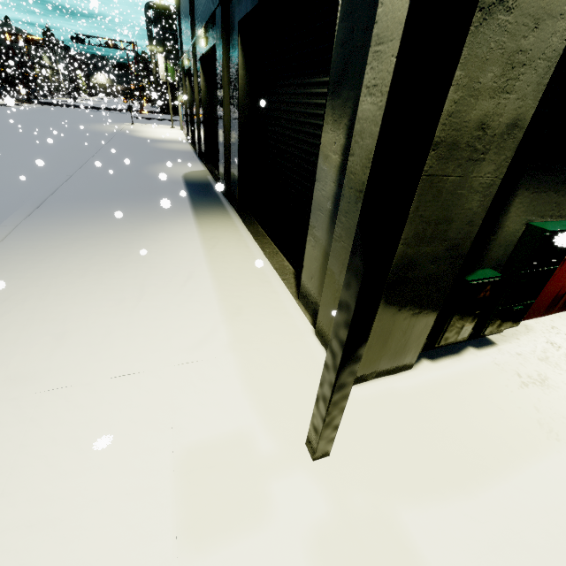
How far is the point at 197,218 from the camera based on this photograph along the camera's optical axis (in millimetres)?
7641

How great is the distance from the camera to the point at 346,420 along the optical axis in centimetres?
299

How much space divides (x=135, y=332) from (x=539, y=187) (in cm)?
502

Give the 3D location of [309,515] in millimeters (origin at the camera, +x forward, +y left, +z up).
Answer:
(2250, -214, -1846)

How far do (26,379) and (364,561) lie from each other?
12.0 ft

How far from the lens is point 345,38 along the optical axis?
119 inches

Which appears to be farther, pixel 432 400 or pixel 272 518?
pixel 432 400

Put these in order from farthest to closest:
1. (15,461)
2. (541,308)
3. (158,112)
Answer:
(158,112) → (541,308) → (15,461)

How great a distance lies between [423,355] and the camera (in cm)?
392

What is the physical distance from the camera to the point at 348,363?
196 cm

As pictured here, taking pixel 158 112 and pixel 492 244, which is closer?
pixel 492 244

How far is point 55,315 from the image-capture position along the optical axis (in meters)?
3.93

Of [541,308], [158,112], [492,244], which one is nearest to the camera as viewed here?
[492,244]

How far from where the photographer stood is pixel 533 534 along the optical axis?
7.45 ft

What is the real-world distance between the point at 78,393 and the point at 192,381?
3.75ft

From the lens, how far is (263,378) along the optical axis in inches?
132

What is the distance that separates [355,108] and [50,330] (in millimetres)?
4590

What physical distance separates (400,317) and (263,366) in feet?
5.58

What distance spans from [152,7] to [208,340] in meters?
68.6

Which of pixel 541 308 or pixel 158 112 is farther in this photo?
pixel 158 112

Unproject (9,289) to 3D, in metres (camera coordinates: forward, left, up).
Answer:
(4.32, 4.18, -0.10)

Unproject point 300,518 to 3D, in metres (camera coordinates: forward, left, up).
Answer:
(2.23, -0.14, -1.85)

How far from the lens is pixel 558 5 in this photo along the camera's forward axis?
1.80m
